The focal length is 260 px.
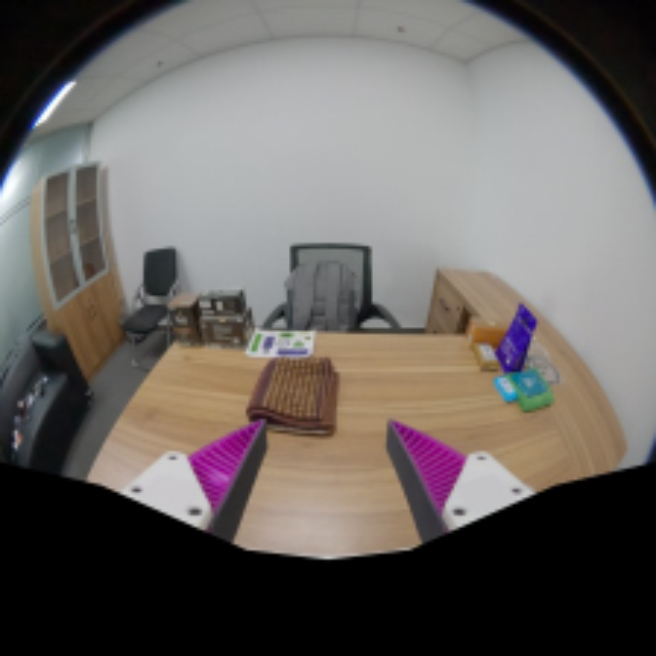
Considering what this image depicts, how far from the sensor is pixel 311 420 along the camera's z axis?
0.49m

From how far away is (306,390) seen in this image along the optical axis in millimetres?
551

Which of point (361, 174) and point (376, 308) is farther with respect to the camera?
point (361, 174)

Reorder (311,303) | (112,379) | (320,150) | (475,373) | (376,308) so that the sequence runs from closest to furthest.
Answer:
(475,373), (311,303), (376,308), (320,150), (112,379)

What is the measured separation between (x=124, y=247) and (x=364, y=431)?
2.42 metres

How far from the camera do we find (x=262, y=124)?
4.193ft

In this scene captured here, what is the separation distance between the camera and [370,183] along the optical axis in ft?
4.96

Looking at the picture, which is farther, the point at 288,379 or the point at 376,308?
the point at 376,308

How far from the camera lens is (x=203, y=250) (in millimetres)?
1729

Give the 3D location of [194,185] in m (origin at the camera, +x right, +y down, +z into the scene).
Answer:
(-0.979, -1.033, 1.474)

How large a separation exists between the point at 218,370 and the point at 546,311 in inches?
57.77

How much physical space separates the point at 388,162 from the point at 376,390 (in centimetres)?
153.7

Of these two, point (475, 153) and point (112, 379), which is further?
point (112, 379)

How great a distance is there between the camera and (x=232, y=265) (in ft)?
5.91

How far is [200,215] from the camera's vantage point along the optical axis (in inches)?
62.73

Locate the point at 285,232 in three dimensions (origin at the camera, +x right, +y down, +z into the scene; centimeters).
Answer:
(-29.9, -65.8, 169.4)

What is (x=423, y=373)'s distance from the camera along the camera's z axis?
638 mm

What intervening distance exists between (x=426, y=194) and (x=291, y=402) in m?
1.67

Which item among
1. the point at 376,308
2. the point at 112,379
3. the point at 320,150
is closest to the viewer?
the point at 376,308

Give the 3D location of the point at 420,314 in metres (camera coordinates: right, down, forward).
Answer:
(0.754, -0.100, 2.015)

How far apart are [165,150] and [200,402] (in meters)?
1.97

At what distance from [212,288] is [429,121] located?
2.08 meters

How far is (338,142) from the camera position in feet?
4.47
